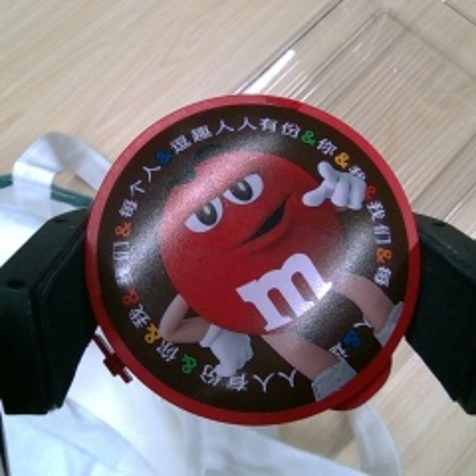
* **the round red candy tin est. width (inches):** 2.6
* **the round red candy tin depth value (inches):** 3.3
